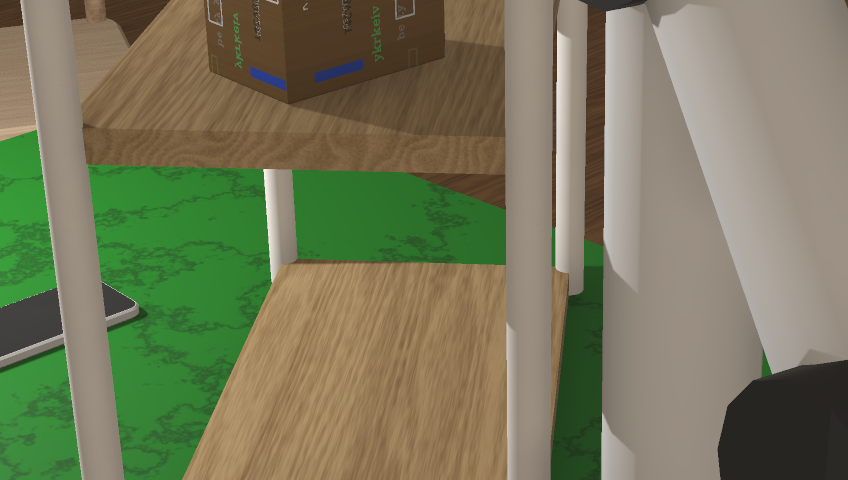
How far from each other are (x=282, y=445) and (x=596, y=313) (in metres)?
0.29

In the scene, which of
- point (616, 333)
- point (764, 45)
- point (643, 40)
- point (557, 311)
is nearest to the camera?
point (764, 45)

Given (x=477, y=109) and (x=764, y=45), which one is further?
(x=477, y=109)

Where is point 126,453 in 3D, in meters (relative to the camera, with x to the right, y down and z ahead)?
(-0.186, 0.134, 1.078)

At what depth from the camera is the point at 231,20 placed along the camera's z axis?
0.82 metres

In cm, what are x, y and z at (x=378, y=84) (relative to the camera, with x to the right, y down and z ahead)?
(-2.2, -7.5, 82.6)

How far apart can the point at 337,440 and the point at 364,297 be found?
19.4cm

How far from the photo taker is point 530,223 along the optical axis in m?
0.76

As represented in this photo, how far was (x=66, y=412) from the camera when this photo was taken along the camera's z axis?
112.6cm

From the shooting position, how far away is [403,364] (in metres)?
1.14

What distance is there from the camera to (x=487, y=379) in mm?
1115

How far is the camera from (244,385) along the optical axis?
1116 millimetres

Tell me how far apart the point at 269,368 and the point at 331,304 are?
0.10 meters

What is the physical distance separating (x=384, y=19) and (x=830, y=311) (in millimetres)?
330

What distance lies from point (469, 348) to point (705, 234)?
0.49 metres

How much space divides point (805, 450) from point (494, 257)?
0.79 meters

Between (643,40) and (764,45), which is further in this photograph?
(643,40)

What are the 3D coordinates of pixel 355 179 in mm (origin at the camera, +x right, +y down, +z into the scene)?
(-58, -52, 1471)

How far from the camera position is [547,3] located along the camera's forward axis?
725mm

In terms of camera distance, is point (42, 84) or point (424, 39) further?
point (424, 39)

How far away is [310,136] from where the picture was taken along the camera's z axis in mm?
771

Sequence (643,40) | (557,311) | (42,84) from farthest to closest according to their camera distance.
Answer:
(557,311), (42,84), (643,40)

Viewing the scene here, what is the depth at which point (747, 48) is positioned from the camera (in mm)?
594
